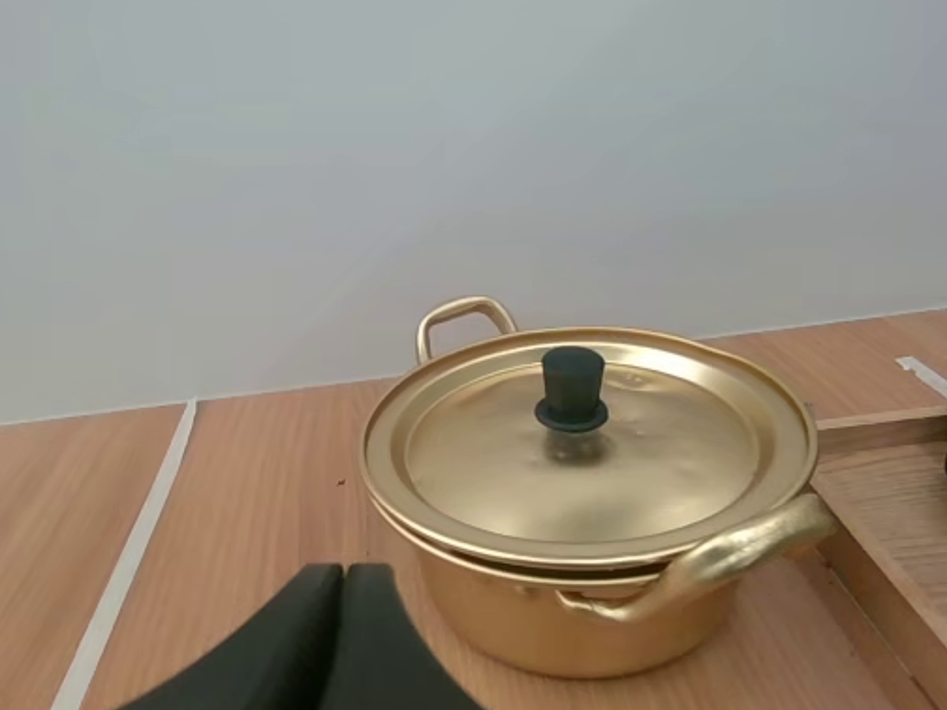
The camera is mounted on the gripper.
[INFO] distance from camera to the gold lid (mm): 269
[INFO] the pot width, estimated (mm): 156
